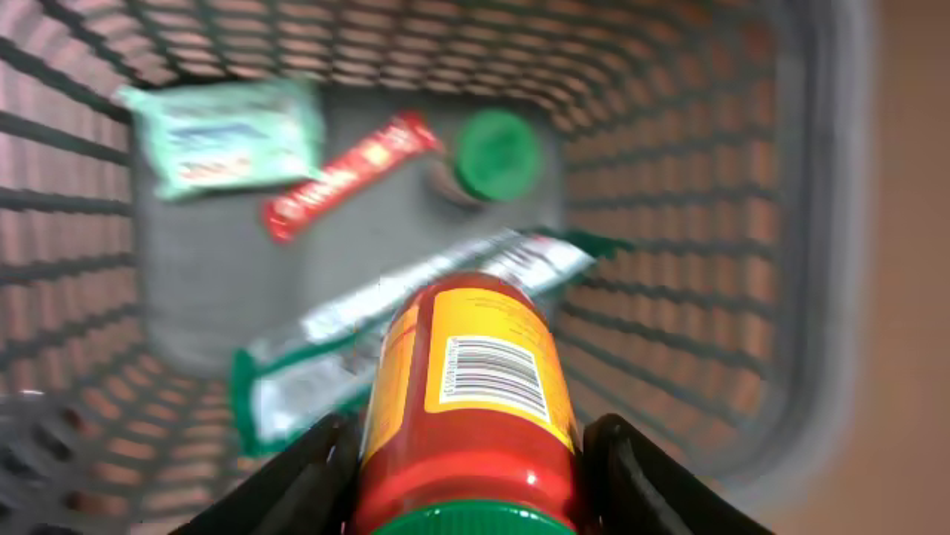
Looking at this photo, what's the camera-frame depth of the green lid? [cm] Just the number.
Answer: 35
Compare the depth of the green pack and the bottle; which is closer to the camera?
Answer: bottle
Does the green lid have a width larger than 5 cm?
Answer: Yes.
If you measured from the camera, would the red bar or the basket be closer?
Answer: basket
